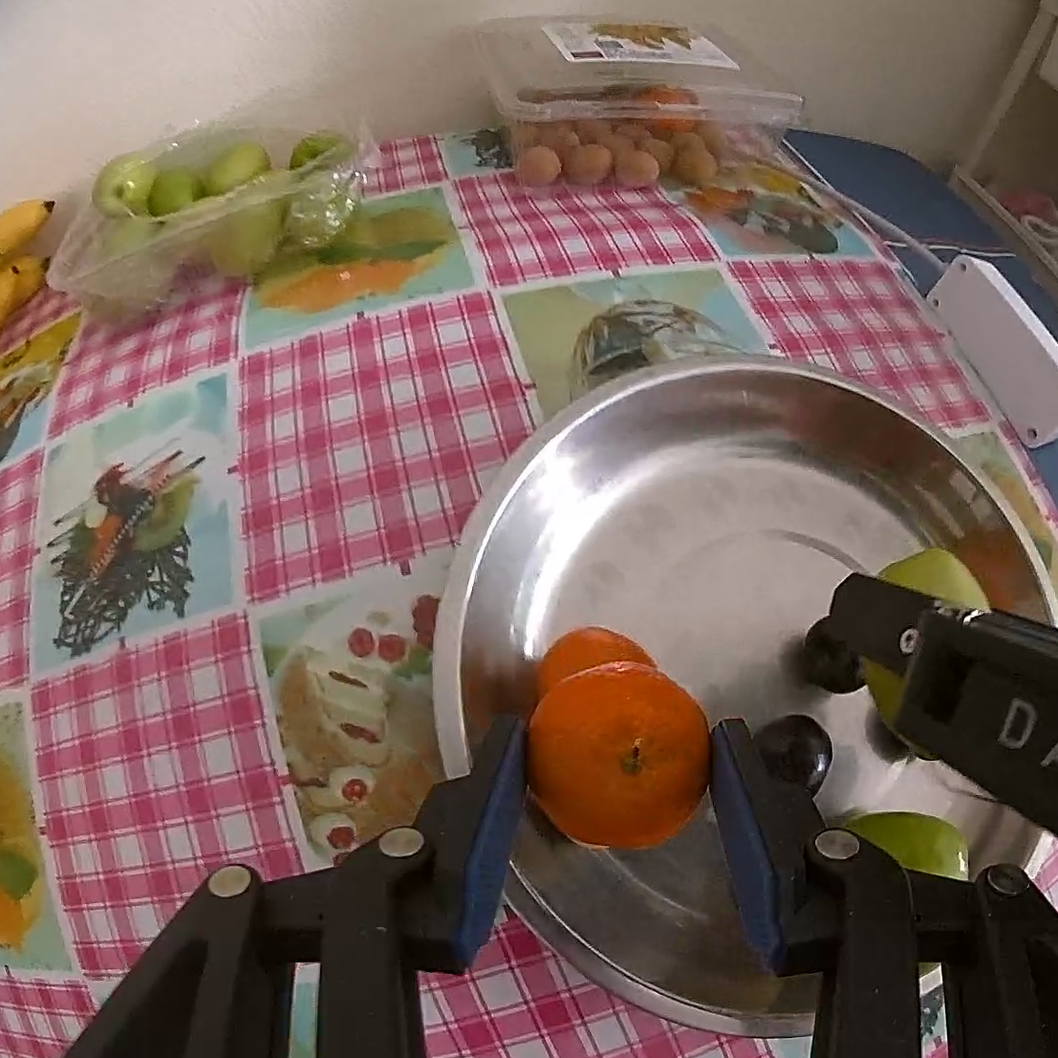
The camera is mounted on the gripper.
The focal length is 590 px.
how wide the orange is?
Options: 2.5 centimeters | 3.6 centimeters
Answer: 3.6 centimeters
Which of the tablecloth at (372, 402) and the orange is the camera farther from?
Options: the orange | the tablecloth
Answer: the tablecloth
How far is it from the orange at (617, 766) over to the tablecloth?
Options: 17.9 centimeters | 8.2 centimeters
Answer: 17.9 centimeters
